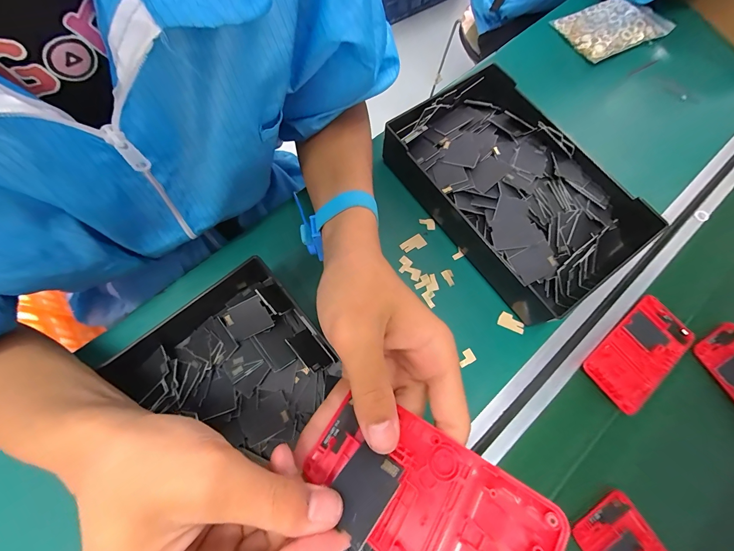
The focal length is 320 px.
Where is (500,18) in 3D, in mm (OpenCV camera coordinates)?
(295, -566, 704)

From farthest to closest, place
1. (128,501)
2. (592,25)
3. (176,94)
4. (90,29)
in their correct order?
(592,25), (176,94), (90,29), (128,501)

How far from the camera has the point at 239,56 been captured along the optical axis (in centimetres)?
19.5

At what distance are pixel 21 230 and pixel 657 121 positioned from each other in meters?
0.897

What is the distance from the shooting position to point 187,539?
0.137 m

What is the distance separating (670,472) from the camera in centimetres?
31.8

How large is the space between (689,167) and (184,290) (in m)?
0.887

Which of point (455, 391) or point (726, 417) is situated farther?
point (726, 417)

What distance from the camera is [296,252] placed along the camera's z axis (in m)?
0.358

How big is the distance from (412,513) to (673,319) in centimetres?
36.5

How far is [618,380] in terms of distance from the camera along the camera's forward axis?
31.5cm

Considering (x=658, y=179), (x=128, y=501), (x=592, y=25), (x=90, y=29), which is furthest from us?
(x=658, y=179)

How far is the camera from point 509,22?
2.228ft

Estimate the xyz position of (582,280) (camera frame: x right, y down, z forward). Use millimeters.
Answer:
(220, 5, 325)

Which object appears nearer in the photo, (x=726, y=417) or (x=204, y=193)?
(x=204, y=193)

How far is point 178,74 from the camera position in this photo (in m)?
0.200

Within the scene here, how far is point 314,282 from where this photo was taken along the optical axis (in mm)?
350

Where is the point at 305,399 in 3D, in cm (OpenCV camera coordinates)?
(-5.4, 10.9, 27.9)

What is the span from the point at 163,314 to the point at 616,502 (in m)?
0.456

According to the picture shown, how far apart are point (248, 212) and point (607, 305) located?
42.1 centimetres

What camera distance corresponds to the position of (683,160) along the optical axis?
0.615m

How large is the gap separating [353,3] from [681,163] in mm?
753

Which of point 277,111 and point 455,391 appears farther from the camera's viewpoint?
point 277,111
